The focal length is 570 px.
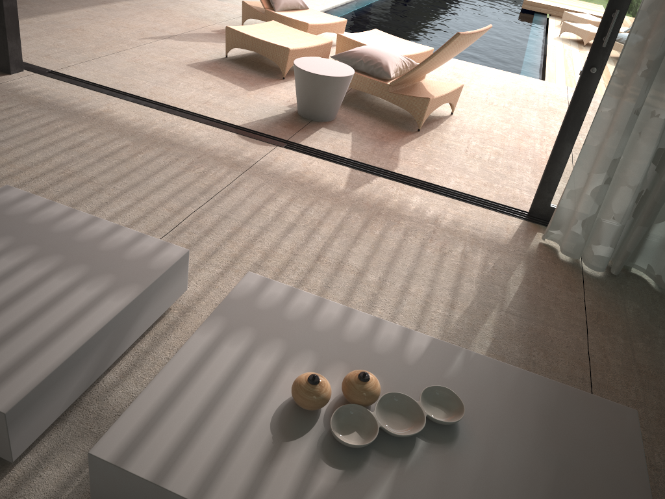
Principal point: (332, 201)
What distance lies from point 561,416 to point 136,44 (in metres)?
4.94

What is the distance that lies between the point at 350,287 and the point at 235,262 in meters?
0.55

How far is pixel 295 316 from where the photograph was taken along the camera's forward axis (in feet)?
6.67

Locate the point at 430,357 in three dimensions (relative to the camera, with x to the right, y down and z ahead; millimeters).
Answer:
(337, 535, 1963)

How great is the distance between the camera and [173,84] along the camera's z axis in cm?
465

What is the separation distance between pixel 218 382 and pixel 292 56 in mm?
3913

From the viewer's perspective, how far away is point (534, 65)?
8836mm

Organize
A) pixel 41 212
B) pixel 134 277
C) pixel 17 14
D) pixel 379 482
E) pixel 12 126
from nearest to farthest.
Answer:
pixel 379 482 < pixel 134 277 < pixel 41 212 < pixel 12 126 < pixel 17 14

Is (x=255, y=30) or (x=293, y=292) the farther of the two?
(x=255, y=30)

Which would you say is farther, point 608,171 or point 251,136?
point 251,136

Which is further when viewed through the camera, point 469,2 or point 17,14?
point 469,2

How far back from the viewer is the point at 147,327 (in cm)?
214

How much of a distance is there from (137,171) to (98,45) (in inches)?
99.9

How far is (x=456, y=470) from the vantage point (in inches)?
62.4

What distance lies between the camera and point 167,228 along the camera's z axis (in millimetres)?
2821

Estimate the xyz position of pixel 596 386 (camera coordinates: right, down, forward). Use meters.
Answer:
(1.08, 0.75, 2.34)

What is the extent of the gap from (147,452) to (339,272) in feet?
4.55

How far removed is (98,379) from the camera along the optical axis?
1.96m

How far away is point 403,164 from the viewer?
13.2ft

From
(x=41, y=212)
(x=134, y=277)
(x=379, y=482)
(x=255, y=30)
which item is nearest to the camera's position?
(x=379, y=482)

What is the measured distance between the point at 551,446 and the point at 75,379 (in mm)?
1463

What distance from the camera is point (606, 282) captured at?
304 cm

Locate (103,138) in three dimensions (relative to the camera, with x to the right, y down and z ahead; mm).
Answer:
(-1420, -388, 3560)
